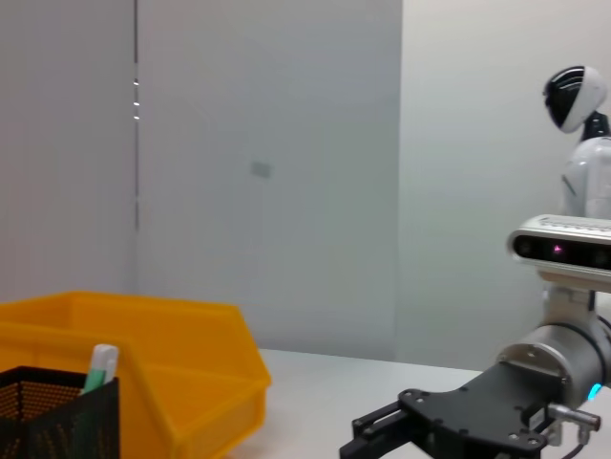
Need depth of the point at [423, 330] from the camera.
I'd estimate 112.0 inches.
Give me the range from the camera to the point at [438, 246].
That's 109.8 inches.
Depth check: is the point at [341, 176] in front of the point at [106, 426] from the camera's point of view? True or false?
False
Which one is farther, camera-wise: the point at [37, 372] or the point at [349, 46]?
The point at [349, 46] is farther.
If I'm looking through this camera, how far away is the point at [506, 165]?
Maybe 105.4 inches.
